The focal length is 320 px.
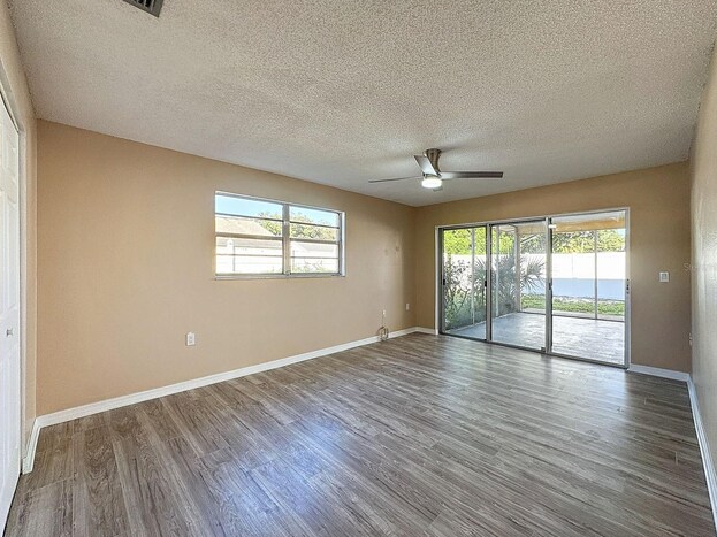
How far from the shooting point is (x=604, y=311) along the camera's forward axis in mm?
5269

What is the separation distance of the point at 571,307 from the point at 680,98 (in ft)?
11.5

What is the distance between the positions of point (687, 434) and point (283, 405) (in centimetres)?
322

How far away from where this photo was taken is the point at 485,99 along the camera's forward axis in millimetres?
2250

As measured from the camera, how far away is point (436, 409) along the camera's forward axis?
2.86m

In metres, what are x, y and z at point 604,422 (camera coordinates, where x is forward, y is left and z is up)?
(2.60, -2.00, -1.25)

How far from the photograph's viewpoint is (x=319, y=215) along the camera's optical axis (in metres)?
4.70

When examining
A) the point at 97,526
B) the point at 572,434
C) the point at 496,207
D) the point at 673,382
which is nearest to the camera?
the point at 97,526

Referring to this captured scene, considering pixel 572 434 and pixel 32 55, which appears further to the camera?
pixel 572 434

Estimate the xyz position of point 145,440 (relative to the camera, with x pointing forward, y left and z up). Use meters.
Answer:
(2.36, 1.56, -1.27)

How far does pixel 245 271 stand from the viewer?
3878mm

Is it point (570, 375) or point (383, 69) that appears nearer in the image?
point (383, 69)

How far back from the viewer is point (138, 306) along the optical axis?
306 cm

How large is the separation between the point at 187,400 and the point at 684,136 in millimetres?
5171

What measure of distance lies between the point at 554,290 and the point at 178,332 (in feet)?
16.0

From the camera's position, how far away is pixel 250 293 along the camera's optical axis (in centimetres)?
387

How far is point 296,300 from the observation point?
14.2 feet

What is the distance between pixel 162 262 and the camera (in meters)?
3.21

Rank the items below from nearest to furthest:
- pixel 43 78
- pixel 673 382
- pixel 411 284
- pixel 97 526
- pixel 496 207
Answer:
pixel 97 526
pixel 43 78
pixel 673 382
pixel 496 207
pixel 411 284

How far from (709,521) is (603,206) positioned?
11.6 ft

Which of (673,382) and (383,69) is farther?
(673,382)

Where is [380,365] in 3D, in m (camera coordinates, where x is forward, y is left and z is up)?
(4.17, -0.28, -1.25)

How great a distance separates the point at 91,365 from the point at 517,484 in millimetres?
3408
